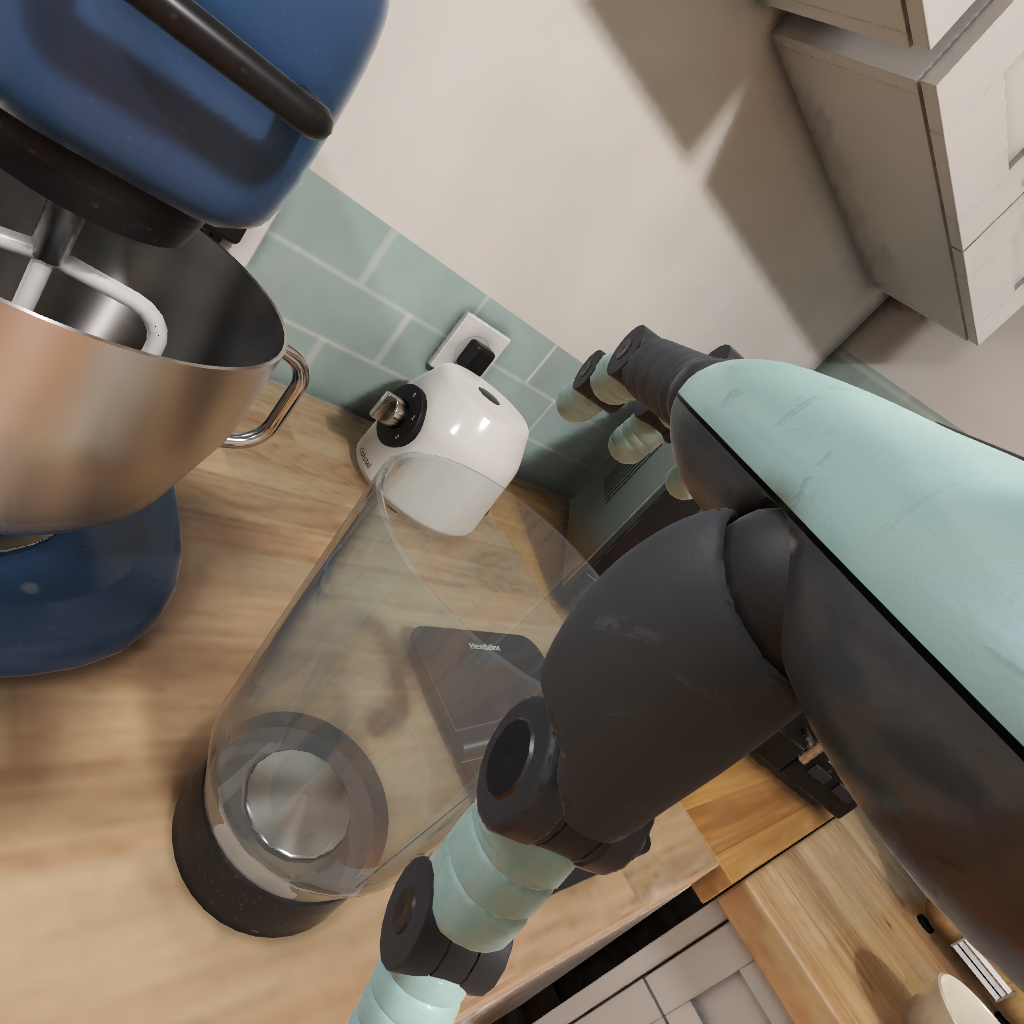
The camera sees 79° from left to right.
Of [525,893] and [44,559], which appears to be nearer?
[525,893]

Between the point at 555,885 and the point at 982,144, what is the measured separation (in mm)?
890

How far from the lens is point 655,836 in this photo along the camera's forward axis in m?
0.552

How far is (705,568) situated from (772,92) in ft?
3.005

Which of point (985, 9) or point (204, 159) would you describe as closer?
point (204, 159)

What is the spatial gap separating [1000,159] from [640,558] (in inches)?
36.19

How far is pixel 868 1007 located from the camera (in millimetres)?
574

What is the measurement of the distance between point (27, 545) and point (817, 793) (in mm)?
893

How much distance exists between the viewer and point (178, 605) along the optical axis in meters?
0.395

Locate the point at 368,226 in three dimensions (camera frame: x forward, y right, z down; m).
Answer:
(0.647, -0.149, -0.297)

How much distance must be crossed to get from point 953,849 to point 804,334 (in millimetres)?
1280

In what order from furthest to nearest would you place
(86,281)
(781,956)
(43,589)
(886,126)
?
1. (886,126)
2. (781,956)
3. (43,589)
4. (86,281)

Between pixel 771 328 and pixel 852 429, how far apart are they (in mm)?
1154

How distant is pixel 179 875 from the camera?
11.16 inches

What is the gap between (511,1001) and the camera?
3.316 ft

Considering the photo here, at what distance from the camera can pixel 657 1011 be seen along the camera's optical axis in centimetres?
66.1

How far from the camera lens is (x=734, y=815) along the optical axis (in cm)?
67.9

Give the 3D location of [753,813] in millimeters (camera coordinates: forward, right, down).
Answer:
(713, 276, 345)

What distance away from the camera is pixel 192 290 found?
0.364 m

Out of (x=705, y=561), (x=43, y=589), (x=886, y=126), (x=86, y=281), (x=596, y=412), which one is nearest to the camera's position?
(x=705, y=561)

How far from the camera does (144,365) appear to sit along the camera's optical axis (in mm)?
222

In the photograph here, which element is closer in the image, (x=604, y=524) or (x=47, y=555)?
(x=47, y=555)

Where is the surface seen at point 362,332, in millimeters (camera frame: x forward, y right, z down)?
(729, -175, -210)
